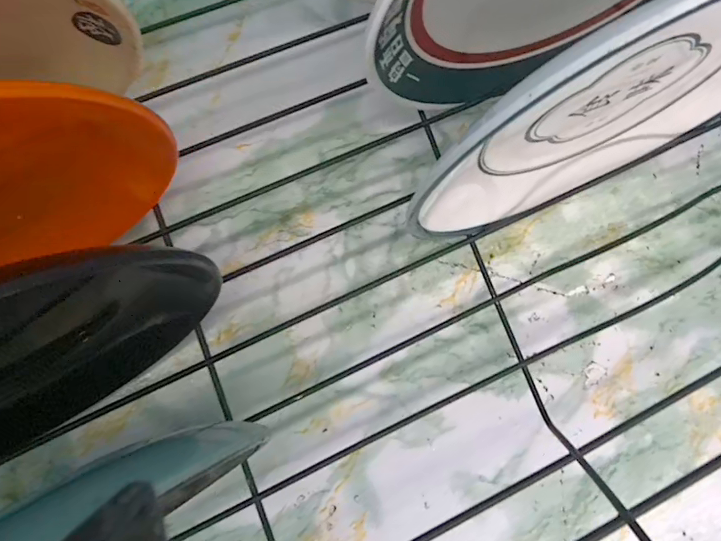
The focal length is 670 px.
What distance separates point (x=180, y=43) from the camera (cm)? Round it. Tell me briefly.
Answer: 32 centimetres, roughly.
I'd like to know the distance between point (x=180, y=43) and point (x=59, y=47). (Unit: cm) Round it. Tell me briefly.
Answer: 6 centimetres
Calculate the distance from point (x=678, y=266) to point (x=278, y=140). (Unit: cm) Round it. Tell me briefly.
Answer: Roughly 20 centimetres.
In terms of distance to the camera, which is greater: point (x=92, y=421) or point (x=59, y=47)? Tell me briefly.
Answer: Point (x=92, y=421), I'd say.
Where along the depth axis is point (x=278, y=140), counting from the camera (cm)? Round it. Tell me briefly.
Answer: About 32 centimetres.
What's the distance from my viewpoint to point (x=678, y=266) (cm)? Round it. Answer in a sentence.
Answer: The camera is 31 centimetres from point (x=678, y=266).
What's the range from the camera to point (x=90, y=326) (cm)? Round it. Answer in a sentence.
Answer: I'd say 25 centimetres.
